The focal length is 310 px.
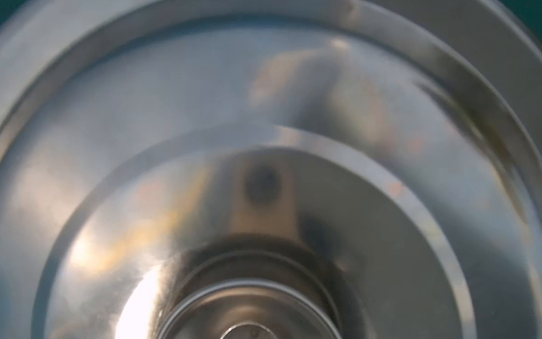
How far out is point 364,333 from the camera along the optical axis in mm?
103

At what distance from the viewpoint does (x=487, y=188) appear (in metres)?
0.103

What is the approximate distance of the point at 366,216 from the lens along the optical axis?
0.335ft

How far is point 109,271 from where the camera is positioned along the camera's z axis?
100 mm

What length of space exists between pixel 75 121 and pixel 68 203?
26mm

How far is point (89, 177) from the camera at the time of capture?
0.327 feet

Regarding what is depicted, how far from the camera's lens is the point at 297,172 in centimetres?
10.0

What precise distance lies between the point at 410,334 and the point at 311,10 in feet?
0.342

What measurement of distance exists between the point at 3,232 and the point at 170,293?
61 mm

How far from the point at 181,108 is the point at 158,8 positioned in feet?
0.087

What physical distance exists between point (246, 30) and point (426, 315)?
0.107 metres

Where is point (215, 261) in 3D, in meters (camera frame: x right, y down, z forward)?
(-0.019, 0.029, 0.099)

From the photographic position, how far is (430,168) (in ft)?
0.335

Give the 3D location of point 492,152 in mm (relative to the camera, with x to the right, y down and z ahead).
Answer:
(70, -5, 102)

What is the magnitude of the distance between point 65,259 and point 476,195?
0.458 ft

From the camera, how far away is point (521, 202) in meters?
0.104

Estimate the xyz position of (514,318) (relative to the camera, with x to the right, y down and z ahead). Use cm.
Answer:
(8.7, 5.0, 10.9)

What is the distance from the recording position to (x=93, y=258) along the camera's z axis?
100 millimetres
